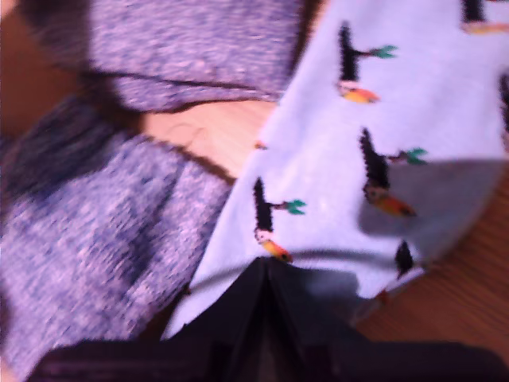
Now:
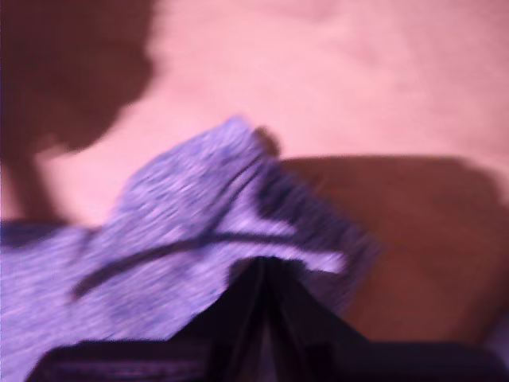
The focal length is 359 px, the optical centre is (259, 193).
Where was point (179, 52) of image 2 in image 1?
out of view
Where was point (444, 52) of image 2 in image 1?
out of view
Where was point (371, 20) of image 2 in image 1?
out of view
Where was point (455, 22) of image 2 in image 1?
out of view
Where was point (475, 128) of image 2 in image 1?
out of view
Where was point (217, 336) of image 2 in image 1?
on the gripper
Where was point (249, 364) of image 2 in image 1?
on the gripper
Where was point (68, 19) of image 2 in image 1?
out of view
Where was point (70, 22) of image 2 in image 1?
out of view
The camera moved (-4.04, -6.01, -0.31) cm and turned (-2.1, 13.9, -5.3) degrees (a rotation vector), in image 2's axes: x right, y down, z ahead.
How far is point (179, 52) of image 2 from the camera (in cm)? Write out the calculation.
Match in image 1: out of view, so can't triangulate
Depth by eye: about 15.0 cm
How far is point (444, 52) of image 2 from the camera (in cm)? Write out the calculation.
Match in image 1: out of view, so can't triangulate
Depth by eye: about 14.8 cm
